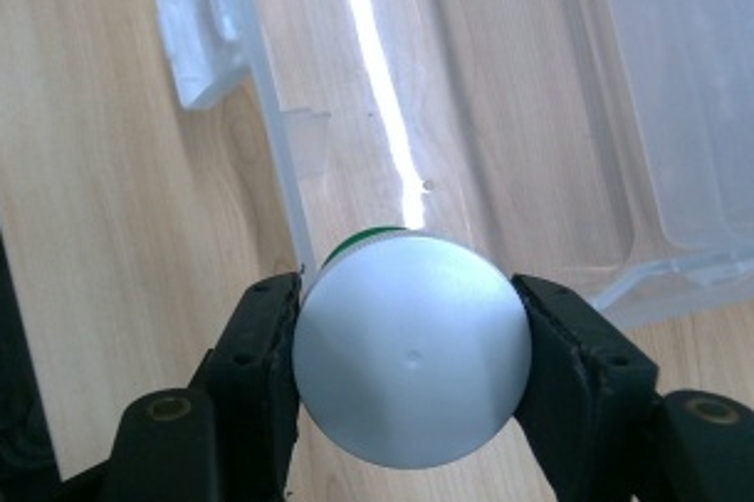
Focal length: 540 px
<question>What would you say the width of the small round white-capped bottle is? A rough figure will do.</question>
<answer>0.04 m</answer>
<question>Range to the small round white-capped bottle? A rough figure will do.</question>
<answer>0.09 m</answer>
